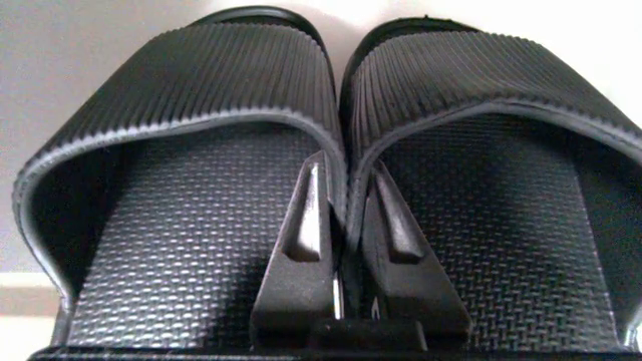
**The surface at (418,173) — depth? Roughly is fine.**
21 cm

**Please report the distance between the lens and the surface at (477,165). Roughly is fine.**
20 cm

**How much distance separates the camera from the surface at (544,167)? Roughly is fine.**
19 cm

